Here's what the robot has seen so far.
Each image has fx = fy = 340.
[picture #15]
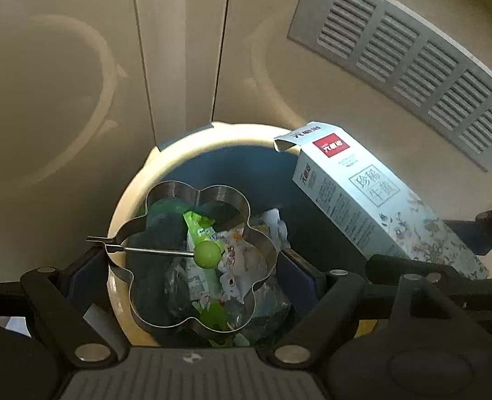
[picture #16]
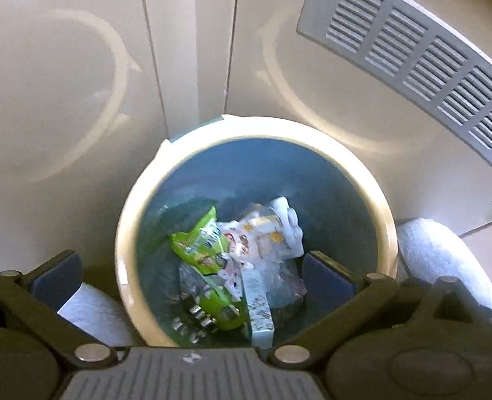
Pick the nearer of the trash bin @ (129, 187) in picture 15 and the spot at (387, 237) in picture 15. Closer: the spot at (387, 237) in picture 15
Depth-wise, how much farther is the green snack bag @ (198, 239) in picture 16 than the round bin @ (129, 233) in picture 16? 15.4 cm farther.
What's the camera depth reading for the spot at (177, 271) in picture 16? Its depth is about 45.1 cm.
